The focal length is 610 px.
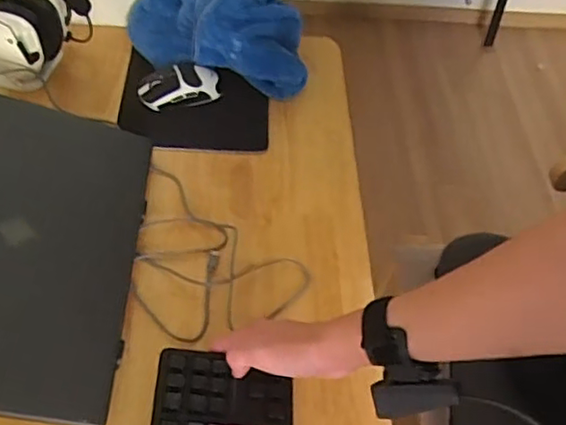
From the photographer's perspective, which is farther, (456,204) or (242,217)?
(456,204)

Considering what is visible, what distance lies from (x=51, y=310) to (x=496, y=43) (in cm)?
212.5

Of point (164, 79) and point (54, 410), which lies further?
point (164, 79)

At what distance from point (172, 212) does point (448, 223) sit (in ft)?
4.55

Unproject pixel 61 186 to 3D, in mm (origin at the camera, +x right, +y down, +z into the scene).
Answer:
(-254, -30, 687)

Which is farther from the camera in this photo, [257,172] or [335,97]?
[335,97]

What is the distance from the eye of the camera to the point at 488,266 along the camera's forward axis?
16.92 inches

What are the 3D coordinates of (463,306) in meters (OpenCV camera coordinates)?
(0.127, 0.066, 0.437)

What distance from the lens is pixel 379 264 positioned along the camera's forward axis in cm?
112.8

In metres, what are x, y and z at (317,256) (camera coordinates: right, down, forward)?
(0.041, 0.052, 0.726)

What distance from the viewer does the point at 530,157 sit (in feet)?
6.87

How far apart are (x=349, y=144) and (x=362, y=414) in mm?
367

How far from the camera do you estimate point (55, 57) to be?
0.85 metres

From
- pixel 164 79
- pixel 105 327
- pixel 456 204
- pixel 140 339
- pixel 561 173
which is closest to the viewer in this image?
pixel 140 339

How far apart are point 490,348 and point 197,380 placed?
0.28 m

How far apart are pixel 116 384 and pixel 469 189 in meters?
1.63

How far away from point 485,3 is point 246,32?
6.805 feet

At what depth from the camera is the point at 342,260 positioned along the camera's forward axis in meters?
0.73

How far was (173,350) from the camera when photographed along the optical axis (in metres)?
0.61

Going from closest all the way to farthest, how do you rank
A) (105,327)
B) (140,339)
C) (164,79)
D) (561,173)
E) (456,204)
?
1. (140,339)
2. (105,327)
3. (164,79)
4. (561,173)
5. (456,204)

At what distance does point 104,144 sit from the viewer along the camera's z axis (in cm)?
72.8

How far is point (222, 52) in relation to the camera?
0.82m

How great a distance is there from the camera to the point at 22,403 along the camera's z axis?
0.68 meters
